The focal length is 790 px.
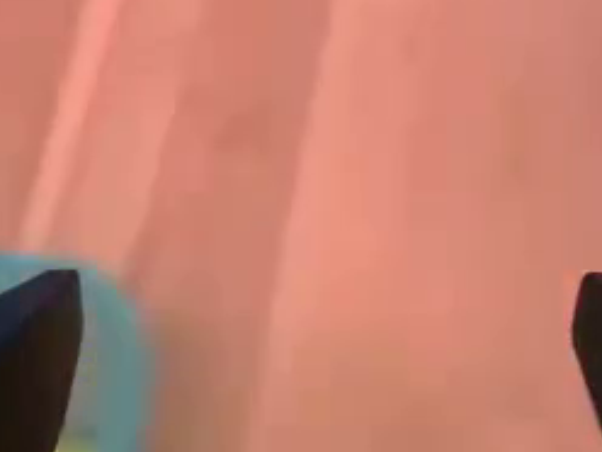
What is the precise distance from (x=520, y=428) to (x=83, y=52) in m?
0.206

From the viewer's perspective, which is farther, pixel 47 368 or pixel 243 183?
pixel 243 183

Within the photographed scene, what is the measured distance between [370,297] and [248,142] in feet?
0.232

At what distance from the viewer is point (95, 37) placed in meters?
0.298

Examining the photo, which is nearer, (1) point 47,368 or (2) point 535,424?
(1) point 47,368

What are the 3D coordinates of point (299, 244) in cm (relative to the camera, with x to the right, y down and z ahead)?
(-0.1, 0.6, 27.8)

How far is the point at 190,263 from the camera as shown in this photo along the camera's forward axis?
0.278m

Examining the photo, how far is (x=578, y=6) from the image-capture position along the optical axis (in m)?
0.292

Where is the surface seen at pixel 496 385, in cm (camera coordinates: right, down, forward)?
(6.3, 5.2, 26.5)

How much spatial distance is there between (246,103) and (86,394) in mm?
118

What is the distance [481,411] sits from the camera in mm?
264

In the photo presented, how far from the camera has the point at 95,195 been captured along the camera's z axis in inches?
11.19

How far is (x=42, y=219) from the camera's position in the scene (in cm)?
28.3

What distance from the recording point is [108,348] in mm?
272

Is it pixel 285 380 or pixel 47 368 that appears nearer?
pixel 47 368

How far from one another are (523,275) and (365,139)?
0.235 feet

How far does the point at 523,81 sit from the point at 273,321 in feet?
0.410

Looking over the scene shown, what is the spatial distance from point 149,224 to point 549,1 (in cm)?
17.0

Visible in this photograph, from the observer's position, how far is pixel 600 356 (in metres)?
0.104

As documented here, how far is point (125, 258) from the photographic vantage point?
279mm

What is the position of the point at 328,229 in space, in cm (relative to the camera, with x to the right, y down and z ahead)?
(0.9, 0.1, 27.8)
